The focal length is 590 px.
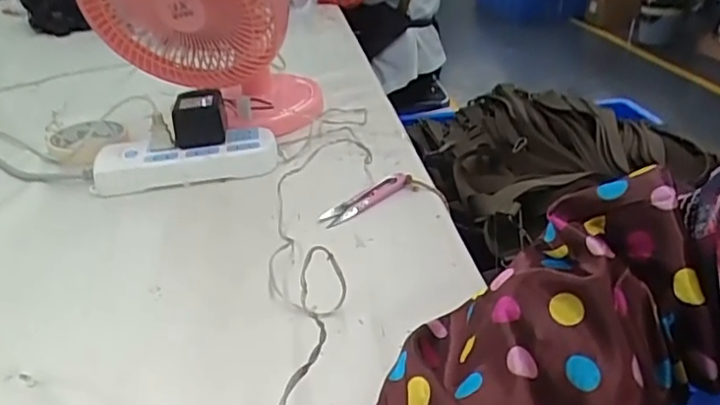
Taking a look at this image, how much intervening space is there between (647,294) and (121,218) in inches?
20.12

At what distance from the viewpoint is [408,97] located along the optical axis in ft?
4.821

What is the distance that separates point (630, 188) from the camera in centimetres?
32.4

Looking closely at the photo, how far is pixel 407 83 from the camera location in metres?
1.413

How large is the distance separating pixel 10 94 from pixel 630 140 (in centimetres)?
105.7

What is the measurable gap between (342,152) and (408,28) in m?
0.832

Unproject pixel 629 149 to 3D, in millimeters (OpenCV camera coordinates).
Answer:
(495, -97, 1076)

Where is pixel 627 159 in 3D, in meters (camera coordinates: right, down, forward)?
(0.484, -0.077, 1.059)

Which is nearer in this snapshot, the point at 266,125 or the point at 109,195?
the point at 109,195

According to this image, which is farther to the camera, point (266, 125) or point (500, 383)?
point (266, 125)

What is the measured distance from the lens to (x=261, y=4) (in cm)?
60.3

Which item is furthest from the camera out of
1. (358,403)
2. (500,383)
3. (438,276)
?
(438,276)

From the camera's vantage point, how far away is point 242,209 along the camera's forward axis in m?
0.648

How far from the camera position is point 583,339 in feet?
0.973

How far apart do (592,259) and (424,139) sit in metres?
0.832

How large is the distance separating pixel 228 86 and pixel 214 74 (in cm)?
2.1

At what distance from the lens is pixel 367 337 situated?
39.6 cm

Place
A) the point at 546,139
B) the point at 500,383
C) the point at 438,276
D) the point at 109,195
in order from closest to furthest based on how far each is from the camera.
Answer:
the point at 500,383
the point at 438,276
the point at 109,195
the point at 546,139

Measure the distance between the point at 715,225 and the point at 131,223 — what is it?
21.22 inches

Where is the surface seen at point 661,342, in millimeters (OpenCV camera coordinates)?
(154, 72, 299)

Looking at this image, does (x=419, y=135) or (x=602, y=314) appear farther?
(x=419, y=135)

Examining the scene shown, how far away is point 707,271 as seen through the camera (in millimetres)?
285

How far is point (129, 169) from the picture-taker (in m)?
0.591
